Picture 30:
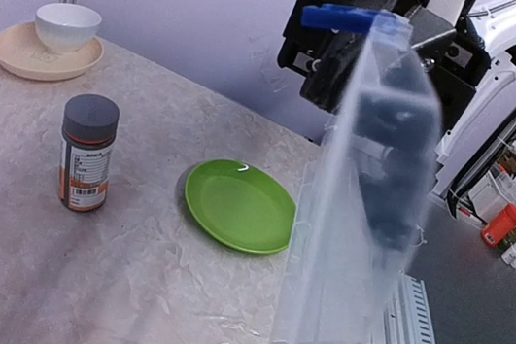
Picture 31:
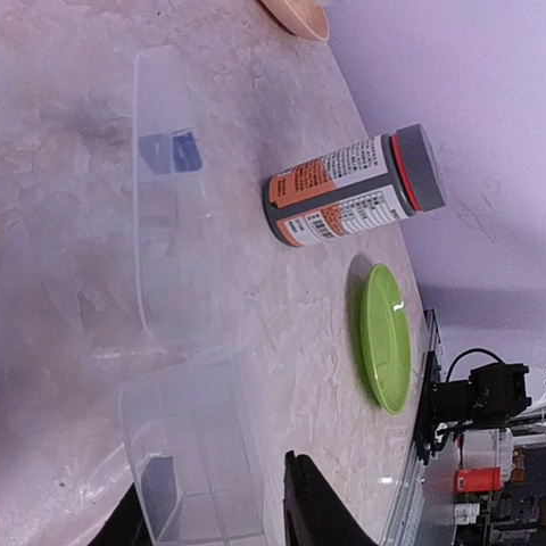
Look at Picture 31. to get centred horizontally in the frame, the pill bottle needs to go left.
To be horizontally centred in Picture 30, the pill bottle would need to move right.
